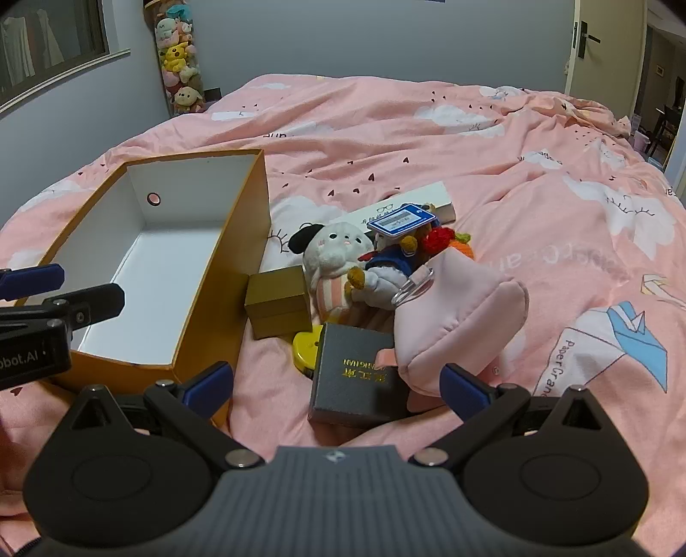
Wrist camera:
> From where this photo was taken, how far away is the gold box seen at (279, 300)?
about 11.9 inches
> Along the viewing direction, how far away is the pink pouch seen at (454, 317)?
about 7.0 inches
> Quick one: depth of the blue tag seen at (403, 220)?
about 11.8 inches
> Distance of the dark grey box seen at (355, 377) from the lens?
about 9.6 inches
> Let me know the depth of the white plush seen at (335, 256).
about 12.8 inches
> Which one is closer up, the pink quilt seen at (471, 142) or pixel (523, 266)?
pixel (523, 266)
